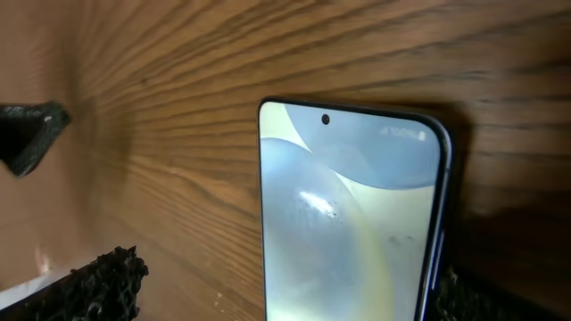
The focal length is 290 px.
In the wrist camera image, the vertical offset of the phone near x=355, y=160 from the gripper's pointing line is 1.3 inches up.
Only counting the approach direction, the phone is forward of the fingertip plane by 0.4 inches.
Compared with the jaws, the phone is off to the right.
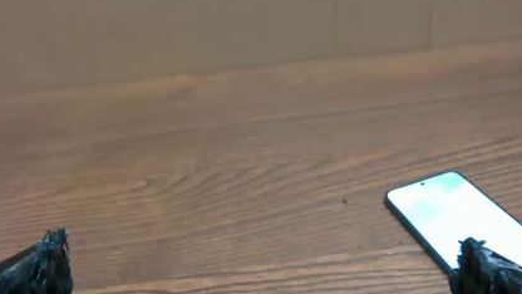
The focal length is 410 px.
Only counting the approach direction, the phone is forward of the fingertip plane by 7.4 inches.
Compared with the jaws, the phone is off to the right.
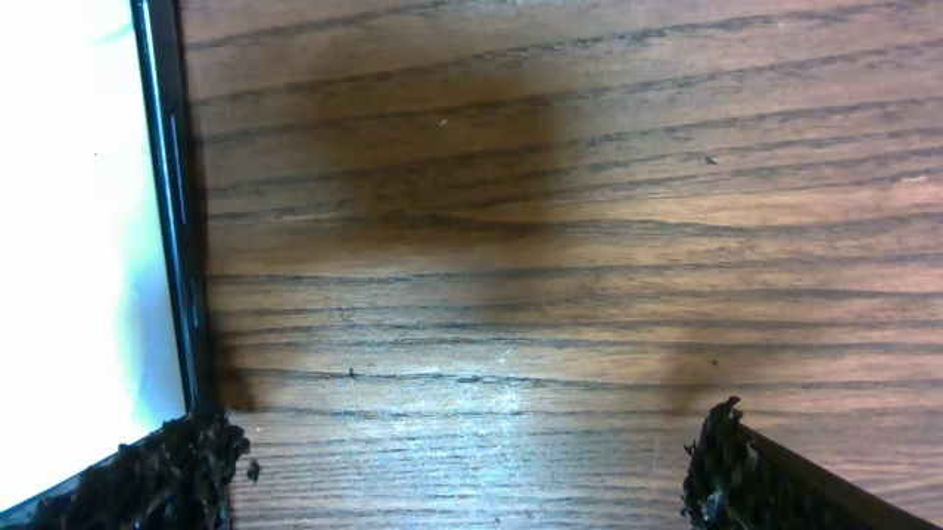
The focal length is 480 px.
Only counting the approach direction, the phone is forward of the fingertip plane by 0.5 inches.
Compared with the jaws, the phone is off to the left.
